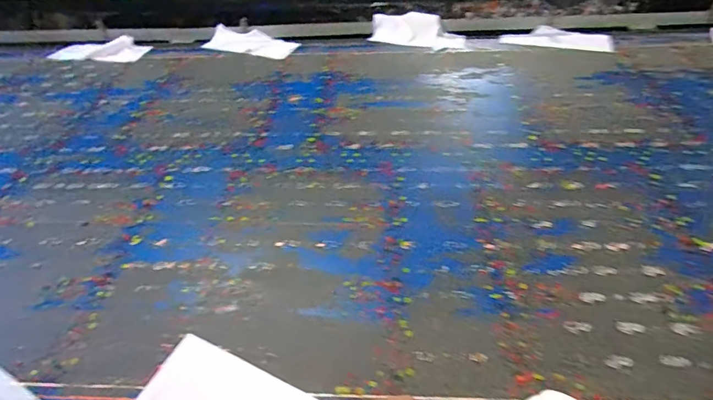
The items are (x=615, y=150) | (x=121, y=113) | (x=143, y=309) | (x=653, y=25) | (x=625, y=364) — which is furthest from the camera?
(x=653, y=25)

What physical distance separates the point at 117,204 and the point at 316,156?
1.391 ft

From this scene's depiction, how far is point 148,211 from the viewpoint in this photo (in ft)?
2.672

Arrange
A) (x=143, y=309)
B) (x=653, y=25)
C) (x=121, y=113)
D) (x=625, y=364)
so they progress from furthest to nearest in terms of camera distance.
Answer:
(x=653, y=25)
(x=121, y=113)
(x=143, y=309)
(x=625, y=364)

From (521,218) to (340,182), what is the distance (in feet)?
1.192

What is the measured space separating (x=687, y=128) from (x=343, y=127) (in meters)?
0.798

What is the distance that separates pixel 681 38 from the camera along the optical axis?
1.274 metres

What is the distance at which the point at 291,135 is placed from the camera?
98.1 cm

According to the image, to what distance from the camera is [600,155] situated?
0.869 metres

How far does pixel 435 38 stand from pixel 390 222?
799mm

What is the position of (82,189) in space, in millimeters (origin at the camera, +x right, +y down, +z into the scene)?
(-577, -21, 849)

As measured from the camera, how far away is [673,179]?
811 mm

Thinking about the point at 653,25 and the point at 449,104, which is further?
the point at 653,25

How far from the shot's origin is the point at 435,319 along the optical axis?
623mm

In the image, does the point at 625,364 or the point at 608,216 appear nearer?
the point at 625,364

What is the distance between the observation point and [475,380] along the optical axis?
56.3 centimetres

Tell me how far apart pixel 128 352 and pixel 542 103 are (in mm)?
1030

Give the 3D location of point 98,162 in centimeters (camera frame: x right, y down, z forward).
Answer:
(-60.3, -8.7, 94.1)

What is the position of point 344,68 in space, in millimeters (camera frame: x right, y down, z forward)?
(-38, -402, 1227)

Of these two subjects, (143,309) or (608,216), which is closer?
(143,309)

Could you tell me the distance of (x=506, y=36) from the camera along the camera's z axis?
131.9 cm

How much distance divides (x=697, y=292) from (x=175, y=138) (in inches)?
42.37

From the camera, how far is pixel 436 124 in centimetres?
98.9
